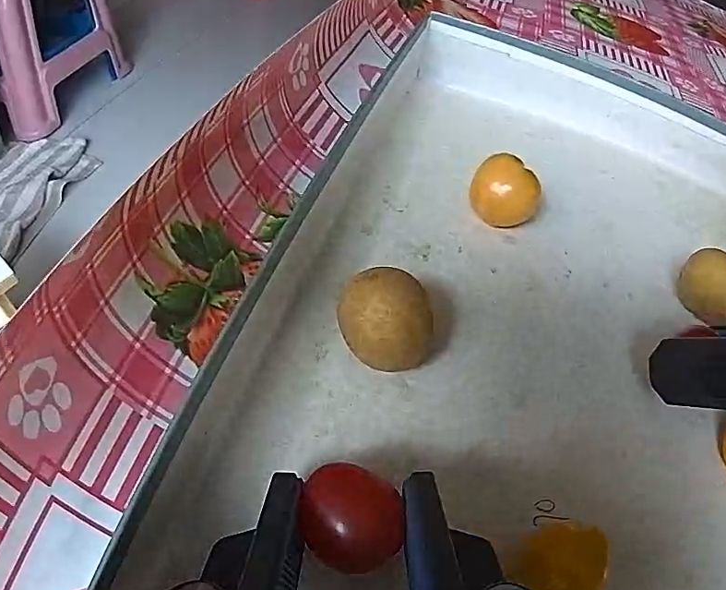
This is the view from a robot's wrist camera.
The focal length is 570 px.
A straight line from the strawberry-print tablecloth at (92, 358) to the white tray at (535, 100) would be 9 inches long.
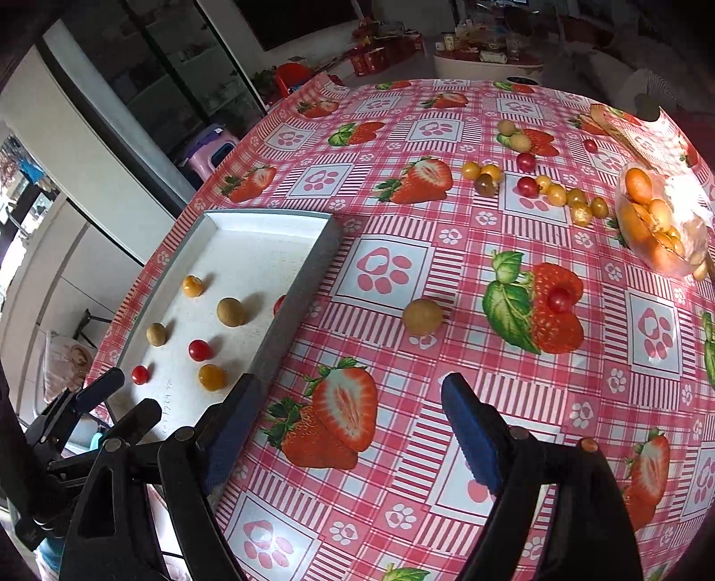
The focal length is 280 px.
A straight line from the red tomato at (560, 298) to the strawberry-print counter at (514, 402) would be 3 inches long.
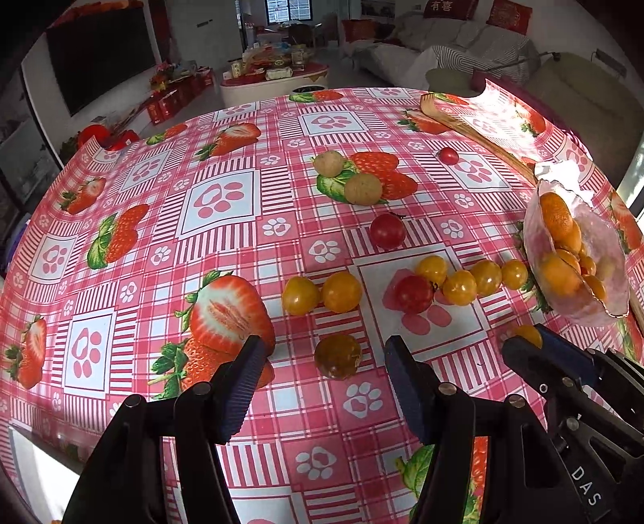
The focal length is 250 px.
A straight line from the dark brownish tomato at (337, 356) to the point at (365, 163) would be 7 inches long.
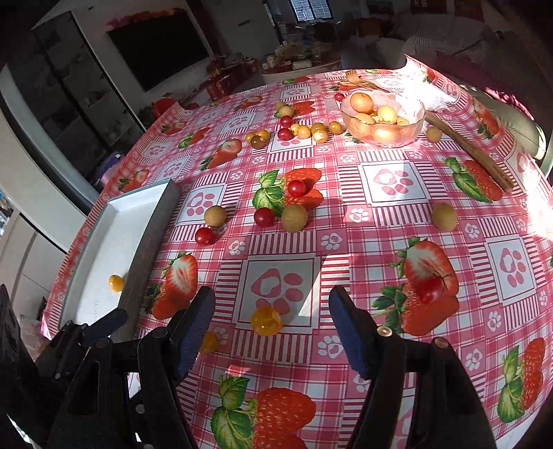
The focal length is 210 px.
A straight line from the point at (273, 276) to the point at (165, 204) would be 8 inches long.
